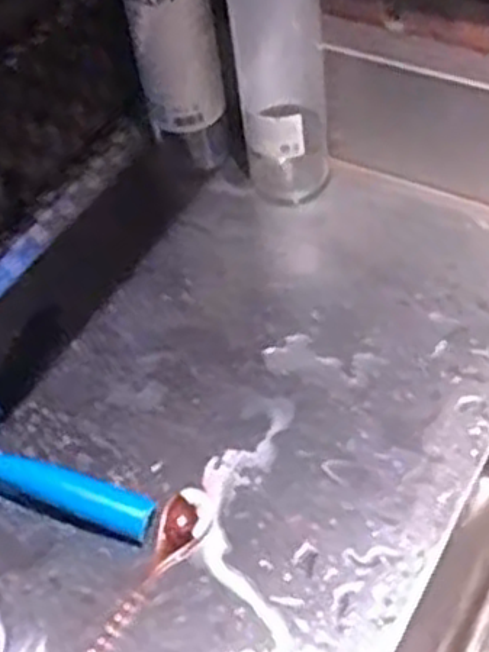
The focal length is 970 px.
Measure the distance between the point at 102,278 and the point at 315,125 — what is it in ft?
0.687

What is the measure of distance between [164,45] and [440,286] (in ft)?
0.889

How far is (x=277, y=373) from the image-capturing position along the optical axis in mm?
687

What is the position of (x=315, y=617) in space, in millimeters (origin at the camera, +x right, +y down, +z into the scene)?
(40, 164, 564)

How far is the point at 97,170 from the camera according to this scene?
822 mm

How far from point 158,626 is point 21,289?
29.4 centimetres

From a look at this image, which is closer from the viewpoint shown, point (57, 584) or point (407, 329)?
point (57, 584)

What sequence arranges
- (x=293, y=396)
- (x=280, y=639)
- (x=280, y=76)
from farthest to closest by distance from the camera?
(x=280, y=76), (x=293, y=396), (x=280, y=639)

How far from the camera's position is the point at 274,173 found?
796 millimetres

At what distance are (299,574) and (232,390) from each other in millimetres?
145

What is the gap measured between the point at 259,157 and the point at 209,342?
173mm

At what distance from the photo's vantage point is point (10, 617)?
59.1 centimetres

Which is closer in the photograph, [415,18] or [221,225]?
[415,18]

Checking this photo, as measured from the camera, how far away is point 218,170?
0.814 m

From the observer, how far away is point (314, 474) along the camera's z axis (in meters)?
0.627

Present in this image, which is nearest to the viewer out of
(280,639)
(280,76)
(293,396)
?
(280,639)

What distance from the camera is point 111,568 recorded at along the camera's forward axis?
0.600 metres

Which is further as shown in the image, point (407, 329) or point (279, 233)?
point (279, 233)

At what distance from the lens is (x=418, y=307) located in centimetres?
70.4

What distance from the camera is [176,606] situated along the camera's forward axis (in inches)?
22.81

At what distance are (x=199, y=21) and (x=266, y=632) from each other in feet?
1.374

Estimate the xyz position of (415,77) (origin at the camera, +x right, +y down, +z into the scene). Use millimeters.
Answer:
(129, -187, 721)

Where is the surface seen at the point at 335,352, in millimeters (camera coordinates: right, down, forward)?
(65, 18, 695)
